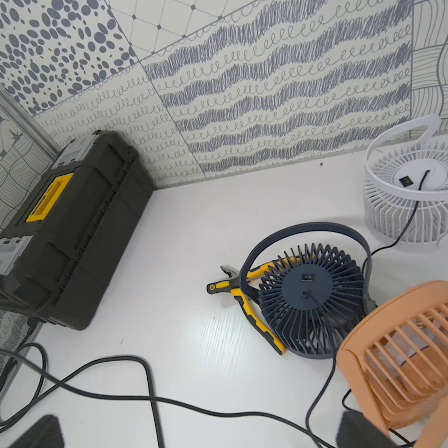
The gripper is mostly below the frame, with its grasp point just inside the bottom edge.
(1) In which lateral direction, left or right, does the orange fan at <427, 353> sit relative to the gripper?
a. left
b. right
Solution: b.
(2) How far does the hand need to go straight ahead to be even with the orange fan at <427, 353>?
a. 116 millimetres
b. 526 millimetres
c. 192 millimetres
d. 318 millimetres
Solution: a.
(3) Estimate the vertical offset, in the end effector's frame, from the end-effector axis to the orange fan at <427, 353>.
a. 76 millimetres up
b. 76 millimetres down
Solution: b.
